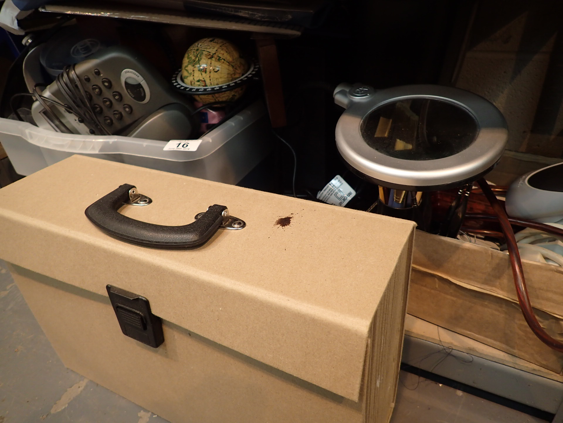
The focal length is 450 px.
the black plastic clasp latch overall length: 7 cm.
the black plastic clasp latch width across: 4 cm.
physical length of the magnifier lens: 12 cm.
